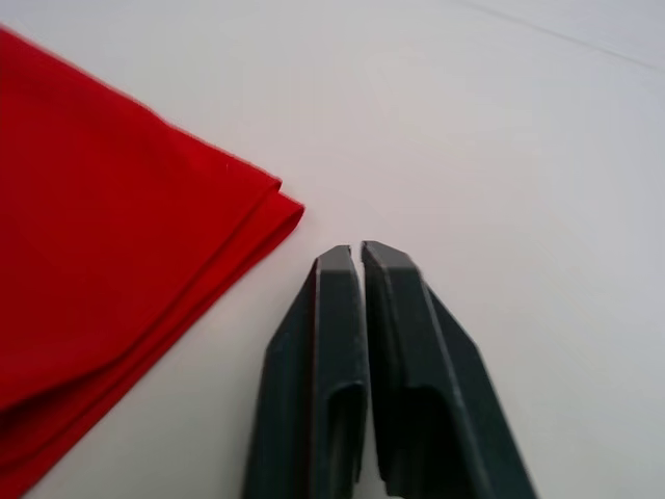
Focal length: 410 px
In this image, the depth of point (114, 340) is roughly 8.9 centimetres.
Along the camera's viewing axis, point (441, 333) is 6.4 centimetres out.
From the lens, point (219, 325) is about 9.7 centimetres away.
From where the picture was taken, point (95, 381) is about 8.5 centimetres away.
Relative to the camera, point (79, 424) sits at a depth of 8.1 centimetres.
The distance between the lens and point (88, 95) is 14.3 centimetres.
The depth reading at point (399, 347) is 6.1 centimetres.
